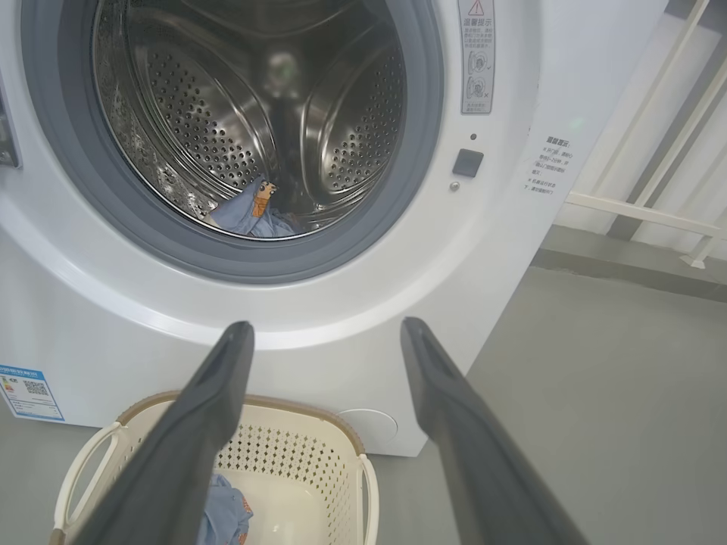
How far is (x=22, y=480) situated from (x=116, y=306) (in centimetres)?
30.0

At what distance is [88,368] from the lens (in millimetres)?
410

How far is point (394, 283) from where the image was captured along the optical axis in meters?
0.393

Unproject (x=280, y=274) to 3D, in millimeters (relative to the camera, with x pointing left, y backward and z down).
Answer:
(87, -382, 2)

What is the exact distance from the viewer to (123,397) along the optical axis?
44.3 centimetres

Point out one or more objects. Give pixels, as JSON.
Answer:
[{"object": "drum", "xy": [216, 98]}]

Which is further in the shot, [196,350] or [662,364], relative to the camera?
[662,364]

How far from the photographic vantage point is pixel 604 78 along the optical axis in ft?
0.939

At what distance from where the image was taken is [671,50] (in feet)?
3.348

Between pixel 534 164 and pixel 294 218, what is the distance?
280 millimetres

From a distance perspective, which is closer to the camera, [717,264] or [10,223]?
[10,223]

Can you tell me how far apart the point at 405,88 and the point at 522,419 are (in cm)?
61.0

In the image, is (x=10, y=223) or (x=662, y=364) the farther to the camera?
(x=662, y=364)

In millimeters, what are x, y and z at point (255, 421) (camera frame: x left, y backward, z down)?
(136, -463, 187)

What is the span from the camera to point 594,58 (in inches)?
10.92

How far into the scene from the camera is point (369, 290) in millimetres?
398

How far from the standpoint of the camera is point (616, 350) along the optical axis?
0.917 metres

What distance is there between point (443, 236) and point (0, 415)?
65.2 centimetres
